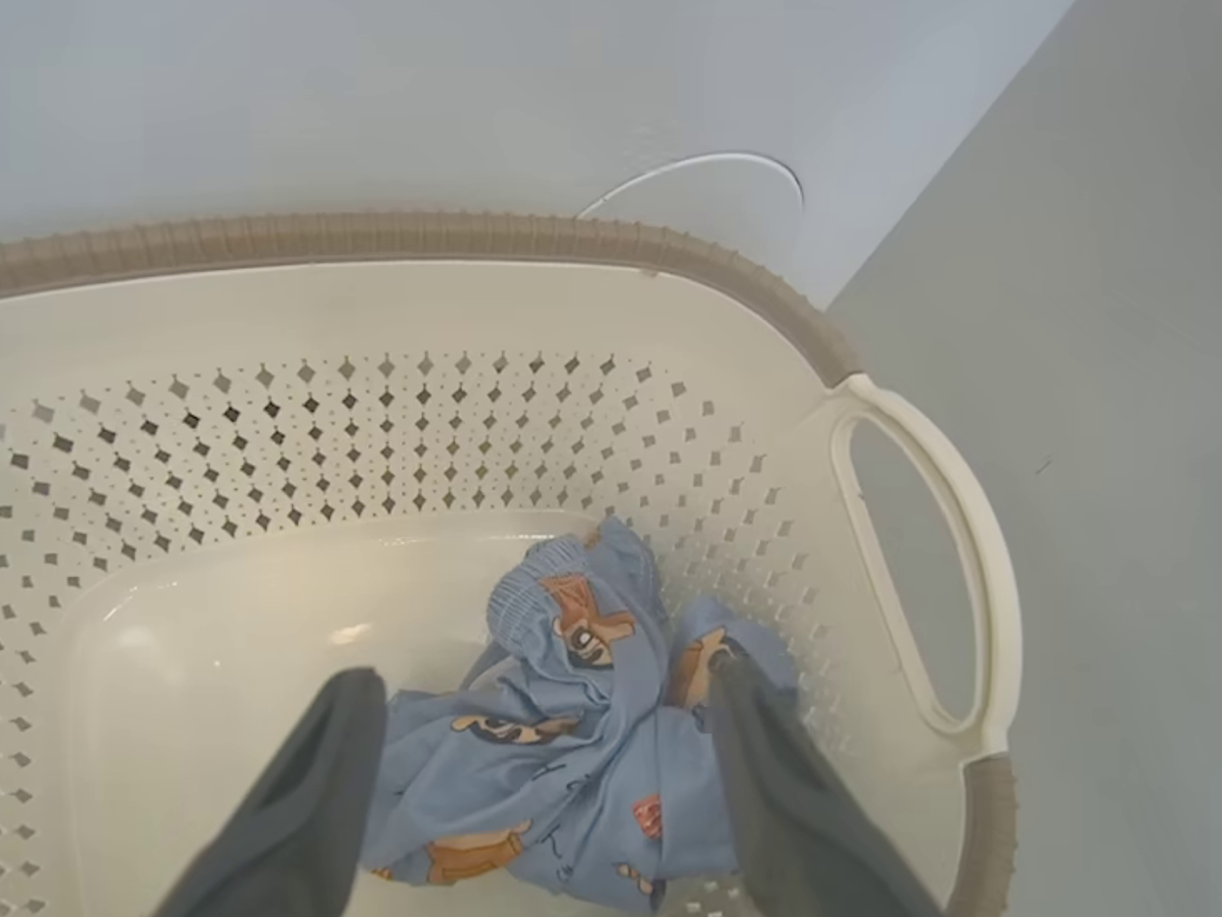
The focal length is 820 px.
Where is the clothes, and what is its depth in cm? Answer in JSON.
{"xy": [555, 761], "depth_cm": 25.4}
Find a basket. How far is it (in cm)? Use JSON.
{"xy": [4, 626], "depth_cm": 25.0}
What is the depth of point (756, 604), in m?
0.291
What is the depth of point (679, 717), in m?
0.250
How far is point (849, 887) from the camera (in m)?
0.075
